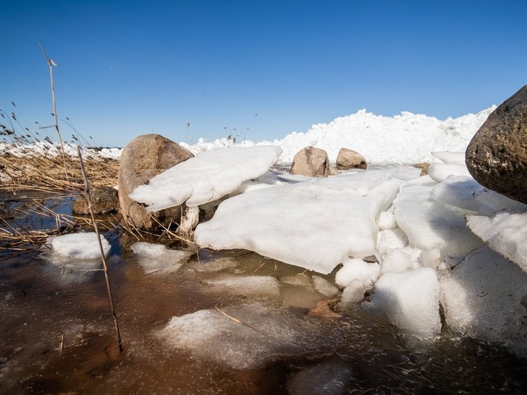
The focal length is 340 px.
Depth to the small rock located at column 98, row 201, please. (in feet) 8.7 feet
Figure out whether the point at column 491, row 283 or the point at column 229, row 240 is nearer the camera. the point at column 491, row 283
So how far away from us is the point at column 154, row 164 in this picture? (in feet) 7.2 feet
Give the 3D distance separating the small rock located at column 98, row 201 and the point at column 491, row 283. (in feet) 8.5 feet
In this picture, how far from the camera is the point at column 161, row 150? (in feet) 7.4 feet
